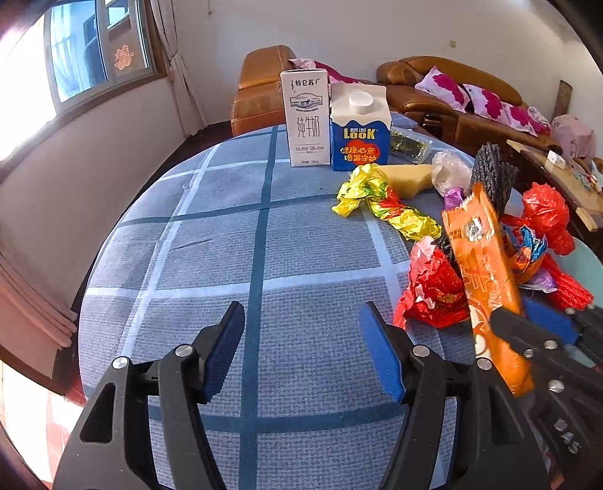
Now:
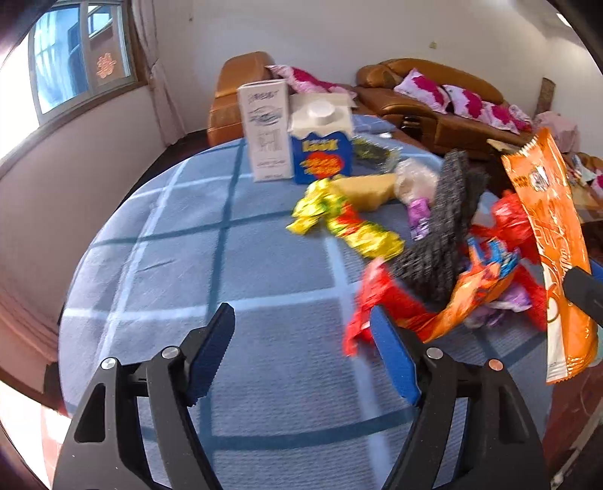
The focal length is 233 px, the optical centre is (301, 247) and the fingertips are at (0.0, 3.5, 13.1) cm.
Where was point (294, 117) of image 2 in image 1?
[333, 105]
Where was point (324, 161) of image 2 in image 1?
[361, 149]
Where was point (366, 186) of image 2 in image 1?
[405, 173]
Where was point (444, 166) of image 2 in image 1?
[479, 157]
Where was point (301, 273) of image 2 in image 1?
[346, 253]
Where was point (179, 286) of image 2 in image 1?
[218, 264]
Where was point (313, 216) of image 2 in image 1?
[357, 199]
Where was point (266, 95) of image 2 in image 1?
[308, 82]
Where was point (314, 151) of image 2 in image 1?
[353, 139]
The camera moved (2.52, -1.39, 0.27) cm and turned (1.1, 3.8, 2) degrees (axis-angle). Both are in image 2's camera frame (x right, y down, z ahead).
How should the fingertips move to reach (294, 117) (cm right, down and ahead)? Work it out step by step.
Same point in image 1: (333, 105)
Lens distortion: too large to triangulate
Estimated depth ≈ 23.3 cm
Right of the camera ≈ -0.9 cm
Down from the camera ≈ -14.7 cm
Offset = (right, down, depth) − fingertips = (-0.9, -14.7, 23.3) − (0.0, 3.5, 13.1) = (-0.9, -18.2, 10.2) cm
Would closing now pinch that exact spot? no
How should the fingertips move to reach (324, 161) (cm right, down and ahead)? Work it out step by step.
Same point in image 1: (361, 149)
Lens distortion: too large to triangulate
Estimated depth ≈ 26.2 cm
Right of the camera ≈ 2.7 cm
Down from the camera ≈ -10.3 cm
Offset = (right, down, depth) − fingertips = (2.7, -10.3, 26.2) − (0.0, 3.5, 13.1) = (2.7, -13.8, 13.1) cm
Would closing now pinch that exact spot? no
